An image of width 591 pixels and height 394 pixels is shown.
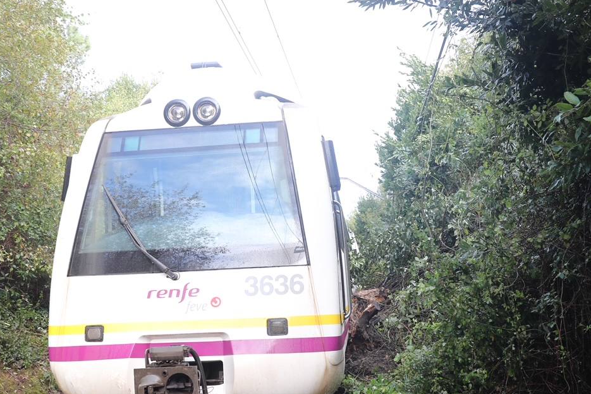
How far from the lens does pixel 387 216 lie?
45.3 feet

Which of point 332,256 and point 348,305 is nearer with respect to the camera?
point 332,256

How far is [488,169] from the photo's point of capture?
445 cm

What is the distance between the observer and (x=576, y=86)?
12.0 ft

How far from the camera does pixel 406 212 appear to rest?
12.1m

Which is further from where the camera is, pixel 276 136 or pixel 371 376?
pixel 371 376

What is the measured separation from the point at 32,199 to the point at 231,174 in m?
6.43

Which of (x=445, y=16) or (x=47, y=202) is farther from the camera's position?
(x=47, y=202)

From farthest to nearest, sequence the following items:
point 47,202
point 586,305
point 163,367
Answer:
point 47,202 → point 163,367 → point 586,305

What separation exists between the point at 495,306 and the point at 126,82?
106 feet

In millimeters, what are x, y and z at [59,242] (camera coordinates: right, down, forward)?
(-1915, 376, 4946)

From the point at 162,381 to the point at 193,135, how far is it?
2061mm

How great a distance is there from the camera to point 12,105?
968 cm

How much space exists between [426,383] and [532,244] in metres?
1.50

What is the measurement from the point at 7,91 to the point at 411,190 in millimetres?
7392

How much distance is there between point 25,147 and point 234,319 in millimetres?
6260

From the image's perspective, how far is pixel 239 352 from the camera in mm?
4467

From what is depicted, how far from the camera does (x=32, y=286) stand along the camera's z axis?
36.6ft

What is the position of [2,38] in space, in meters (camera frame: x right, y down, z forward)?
(-4.08, -2.20, 8.72)

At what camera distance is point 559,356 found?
3.61 meters

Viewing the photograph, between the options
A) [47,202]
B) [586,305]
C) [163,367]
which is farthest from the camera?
[47,202]

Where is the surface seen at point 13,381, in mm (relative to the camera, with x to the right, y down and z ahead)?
(-3849, 2533, 8247)

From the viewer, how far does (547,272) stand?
12.8 feet
